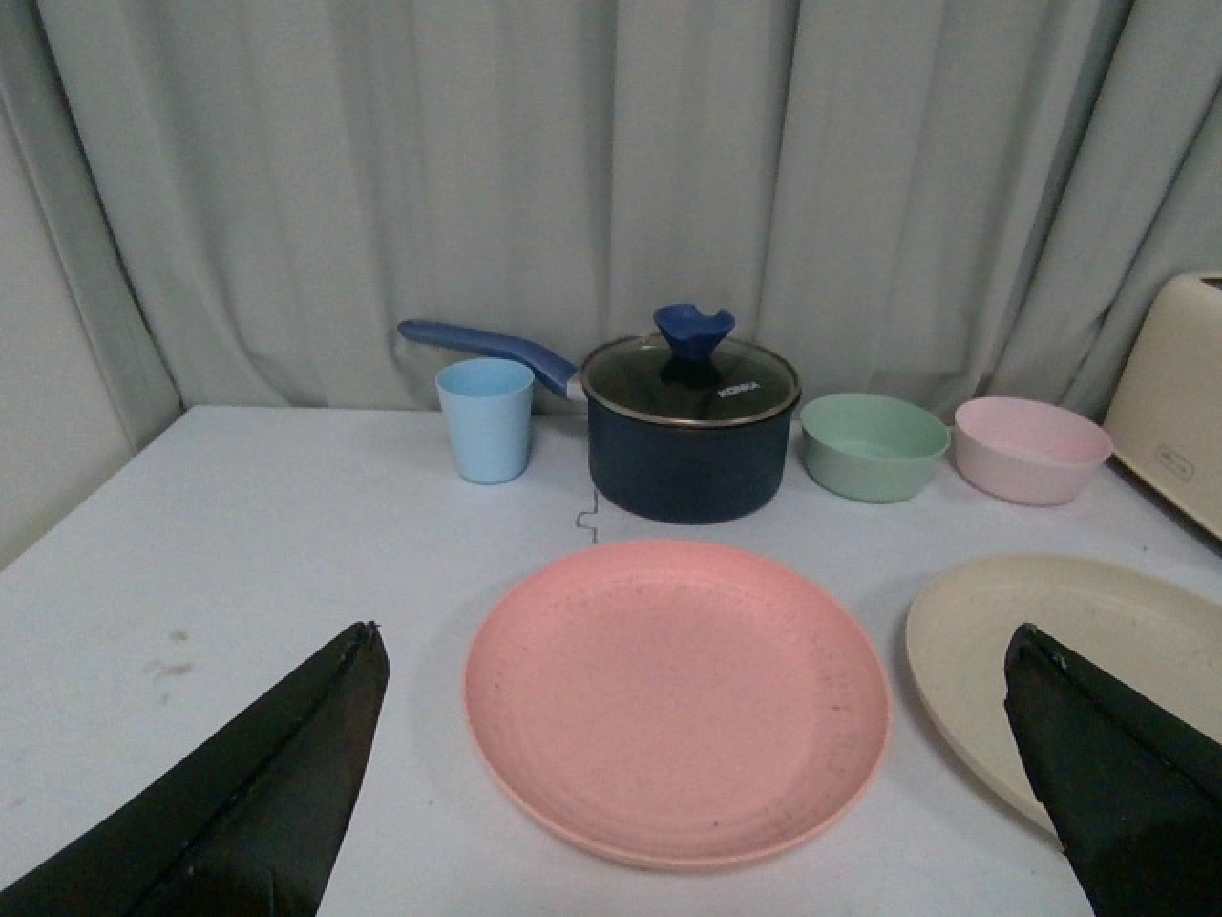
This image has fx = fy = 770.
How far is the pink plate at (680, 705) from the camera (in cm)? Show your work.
Real size ≈ 21.8 cm
Edge pixels: (466, 705), (890, 705)
Apparent size = 890 - 466 = 424 px
Distance = focal length · real size / apparent size = 770 · 21.8 / 424 = 39.6 cm
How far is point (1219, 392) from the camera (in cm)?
55.2
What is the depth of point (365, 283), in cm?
63.1
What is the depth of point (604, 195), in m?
0.59
